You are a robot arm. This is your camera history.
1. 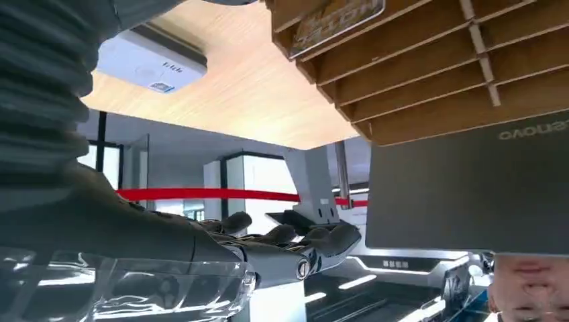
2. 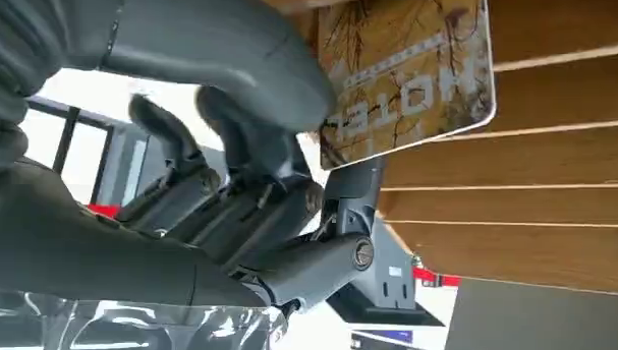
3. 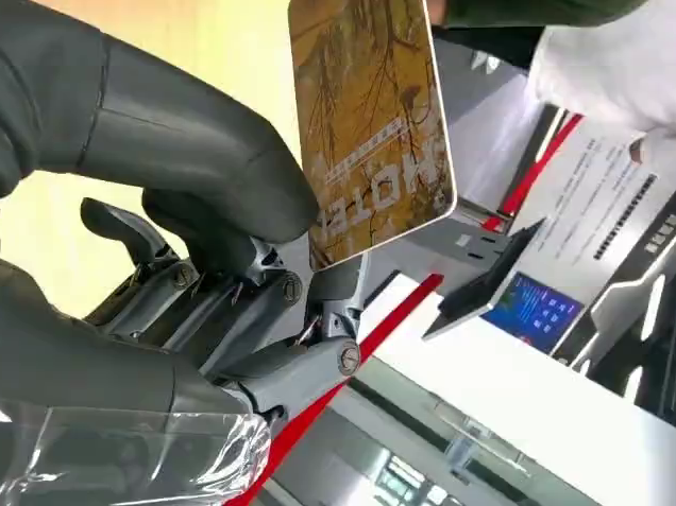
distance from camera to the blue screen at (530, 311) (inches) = 346.8
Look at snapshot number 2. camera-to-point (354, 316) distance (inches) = 55.2
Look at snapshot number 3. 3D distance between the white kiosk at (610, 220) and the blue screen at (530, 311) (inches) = 87.5
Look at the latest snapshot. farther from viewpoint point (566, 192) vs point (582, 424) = point (566, 192)
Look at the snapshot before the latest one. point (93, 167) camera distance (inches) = 128.9
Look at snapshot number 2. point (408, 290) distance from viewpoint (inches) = 62.5
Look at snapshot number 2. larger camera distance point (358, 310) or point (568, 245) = point (358, 310)
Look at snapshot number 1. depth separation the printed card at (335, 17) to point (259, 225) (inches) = 139.6
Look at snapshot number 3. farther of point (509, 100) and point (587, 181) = point (587, 181)
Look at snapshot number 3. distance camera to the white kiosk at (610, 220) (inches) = 294.2
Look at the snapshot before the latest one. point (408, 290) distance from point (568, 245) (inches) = 58.0
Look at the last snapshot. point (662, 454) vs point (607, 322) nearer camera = point (662, 454)
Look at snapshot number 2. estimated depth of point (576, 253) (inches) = 7.2
